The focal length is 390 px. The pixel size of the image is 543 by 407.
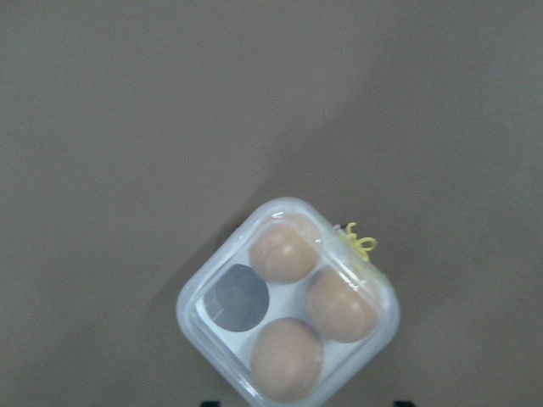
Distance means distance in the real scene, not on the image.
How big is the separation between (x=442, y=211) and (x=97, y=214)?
249 mm

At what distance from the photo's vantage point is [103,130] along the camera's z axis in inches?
11.88

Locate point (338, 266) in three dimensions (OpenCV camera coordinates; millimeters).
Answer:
(38, 38, 228)

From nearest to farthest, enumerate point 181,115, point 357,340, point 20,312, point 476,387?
point 357,340 < point 476,387 < point 181,115 < point 20,312

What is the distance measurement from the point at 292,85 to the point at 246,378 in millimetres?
195

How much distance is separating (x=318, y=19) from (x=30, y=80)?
9.19 inches

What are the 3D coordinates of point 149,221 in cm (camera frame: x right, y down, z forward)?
(-9.2, 1.5, 29.3)

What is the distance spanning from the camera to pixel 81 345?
0.30 metres

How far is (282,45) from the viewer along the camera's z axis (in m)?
0.28

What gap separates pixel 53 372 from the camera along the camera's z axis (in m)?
0.31

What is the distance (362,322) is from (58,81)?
0.944 feet

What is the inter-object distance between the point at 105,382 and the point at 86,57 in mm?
252

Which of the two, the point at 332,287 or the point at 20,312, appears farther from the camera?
the point at 20,312

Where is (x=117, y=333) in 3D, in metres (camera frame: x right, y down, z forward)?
(-0.117, 0.100, 0.297)

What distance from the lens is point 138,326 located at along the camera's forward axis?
293 mm

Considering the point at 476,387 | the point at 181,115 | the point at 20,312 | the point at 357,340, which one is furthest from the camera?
the point at 20,312

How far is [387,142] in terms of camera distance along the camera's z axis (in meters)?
0.26

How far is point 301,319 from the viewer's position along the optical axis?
0.24m

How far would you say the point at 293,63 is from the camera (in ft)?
0.90

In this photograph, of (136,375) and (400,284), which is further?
(136,375)

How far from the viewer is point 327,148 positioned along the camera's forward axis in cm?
26.8

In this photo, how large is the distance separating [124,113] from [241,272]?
0.506ft
